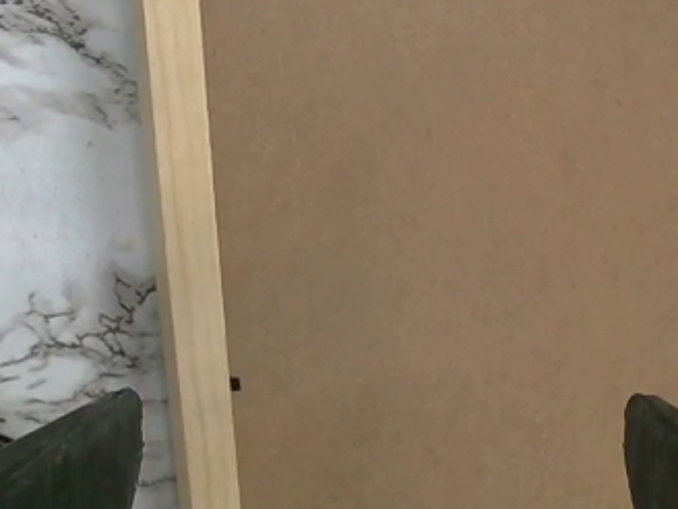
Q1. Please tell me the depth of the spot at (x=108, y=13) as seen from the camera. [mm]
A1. 256 millimetres

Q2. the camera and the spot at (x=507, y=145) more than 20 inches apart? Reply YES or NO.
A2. NO

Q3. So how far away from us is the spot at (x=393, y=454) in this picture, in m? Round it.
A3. 0.28 metres

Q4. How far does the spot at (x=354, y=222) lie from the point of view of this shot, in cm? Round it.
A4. 26 centimetres

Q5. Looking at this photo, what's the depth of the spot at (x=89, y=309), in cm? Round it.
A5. 25 centimetres

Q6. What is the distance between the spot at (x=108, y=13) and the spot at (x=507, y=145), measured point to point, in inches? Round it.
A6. 5 inches

